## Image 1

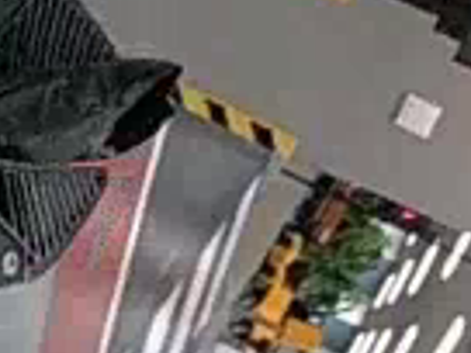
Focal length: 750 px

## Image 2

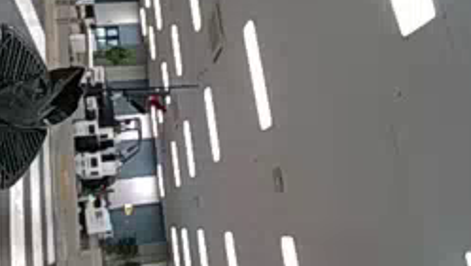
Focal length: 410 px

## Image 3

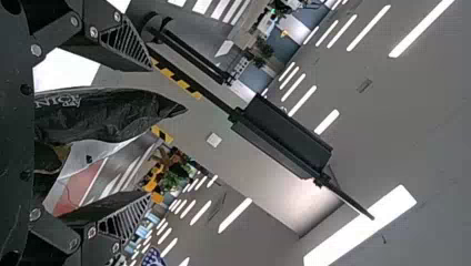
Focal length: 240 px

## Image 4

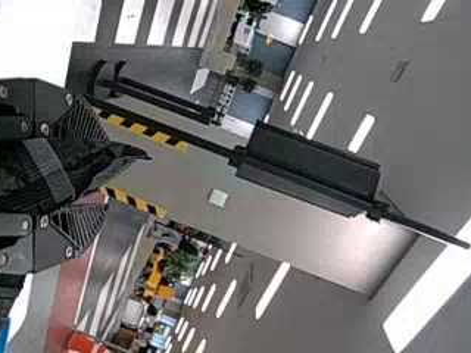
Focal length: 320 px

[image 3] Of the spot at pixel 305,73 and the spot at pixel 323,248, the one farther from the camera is the spot at pixel 305,73.
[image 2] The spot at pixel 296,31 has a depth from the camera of 12.0 feet.
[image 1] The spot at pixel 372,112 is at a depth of 8.0 feet.
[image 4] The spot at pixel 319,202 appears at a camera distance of 5.9 feet.
